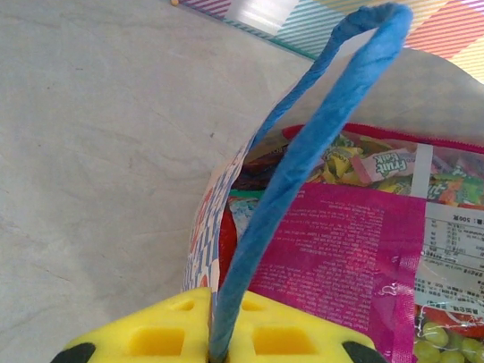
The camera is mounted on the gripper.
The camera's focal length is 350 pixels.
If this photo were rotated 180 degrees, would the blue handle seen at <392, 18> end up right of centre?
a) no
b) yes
a

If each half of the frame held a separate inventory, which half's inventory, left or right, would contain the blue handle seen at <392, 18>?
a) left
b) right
b

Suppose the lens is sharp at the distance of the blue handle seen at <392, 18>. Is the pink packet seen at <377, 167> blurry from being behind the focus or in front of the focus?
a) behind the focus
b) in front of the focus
a

